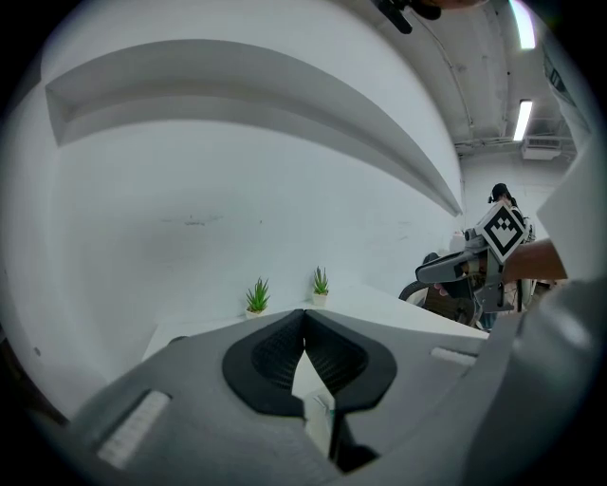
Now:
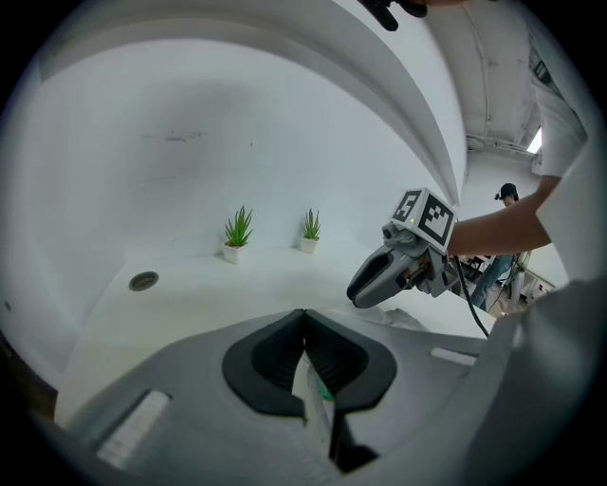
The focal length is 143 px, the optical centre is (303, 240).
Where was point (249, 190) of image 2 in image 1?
[263, 260]
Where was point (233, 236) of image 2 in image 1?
[254, 303]
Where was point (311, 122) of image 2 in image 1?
[309, 190]
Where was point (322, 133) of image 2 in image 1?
[320, 197]
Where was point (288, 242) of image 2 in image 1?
[301, 297]
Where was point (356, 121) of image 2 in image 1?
[349, 176]
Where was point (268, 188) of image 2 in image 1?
[279, 256]
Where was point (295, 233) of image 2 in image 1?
[306, 289]
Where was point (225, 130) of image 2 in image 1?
[237, 212]
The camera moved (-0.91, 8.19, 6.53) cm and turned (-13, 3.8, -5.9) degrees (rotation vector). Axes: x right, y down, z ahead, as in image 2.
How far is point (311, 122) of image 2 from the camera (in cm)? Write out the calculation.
Same point in image 1: (309, 190)
Lens distortion: too large to triangulate
Depth ≈ 35.2 cm
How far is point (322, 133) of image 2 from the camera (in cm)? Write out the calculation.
Same point in image 1: (320, 197)
Lens distortion: too large to triangulate
Depth ≈ 38.2 cm
